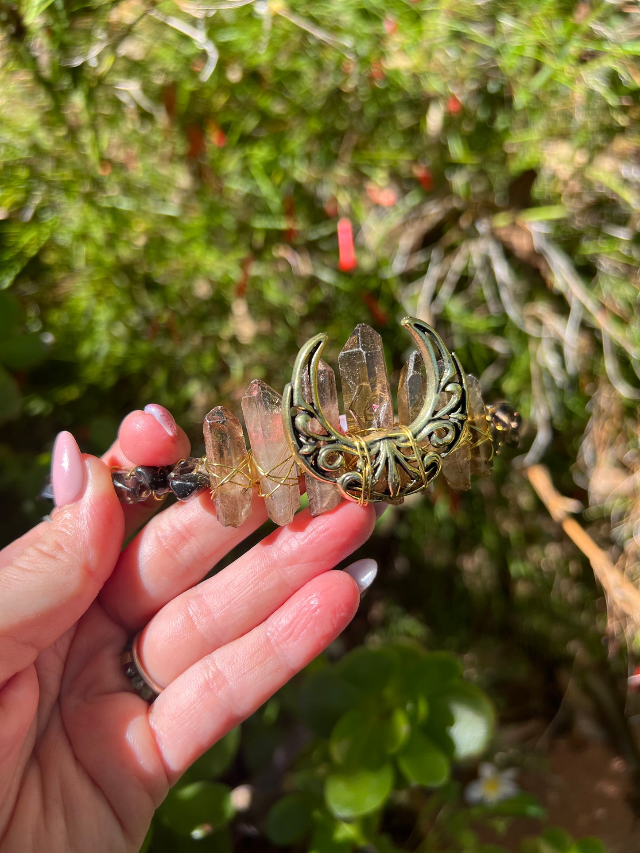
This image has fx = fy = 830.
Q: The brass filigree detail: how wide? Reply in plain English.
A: I'd put it at 45 millimeters.
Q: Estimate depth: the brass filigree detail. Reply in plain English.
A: About 206 millimeters from the camera.
